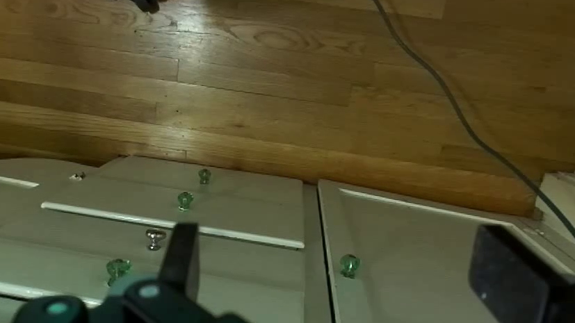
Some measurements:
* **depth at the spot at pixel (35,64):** 130.2 centimetres.
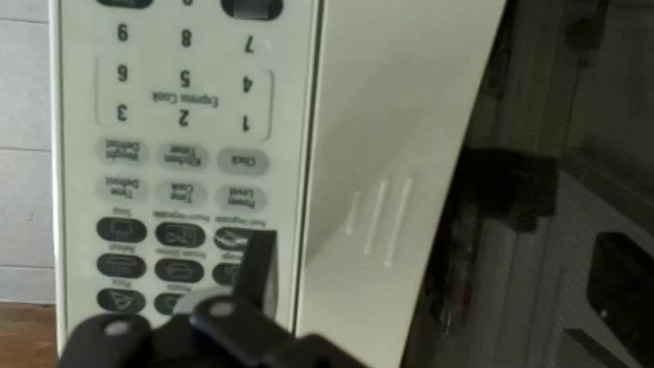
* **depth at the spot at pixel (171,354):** 11.0 centimetres.
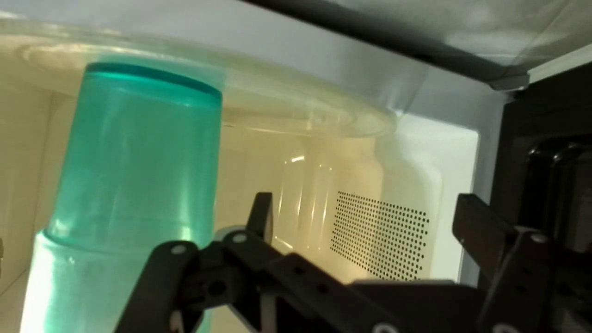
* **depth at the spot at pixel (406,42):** 22.0 centimetres.
